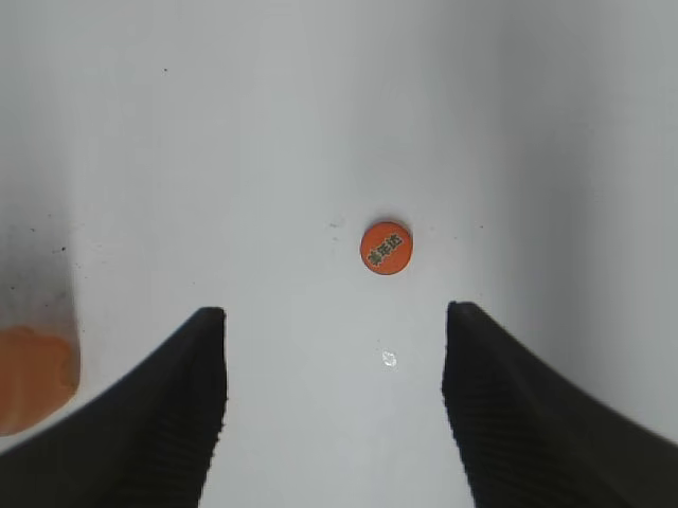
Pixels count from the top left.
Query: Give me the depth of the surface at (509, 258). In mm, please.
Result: Around 271 mm.
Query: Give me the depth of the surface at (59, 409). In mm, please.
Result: Around 330 mm.
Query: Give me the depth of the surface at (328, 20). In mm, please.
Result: Around 274 mm.
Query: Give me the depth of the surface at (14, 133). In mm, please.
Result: Around 318 mm.
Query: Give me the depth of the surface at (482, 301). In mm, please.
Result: Around 276 mm.
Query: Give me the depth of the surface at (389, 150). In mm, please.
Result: Around 276 mm.
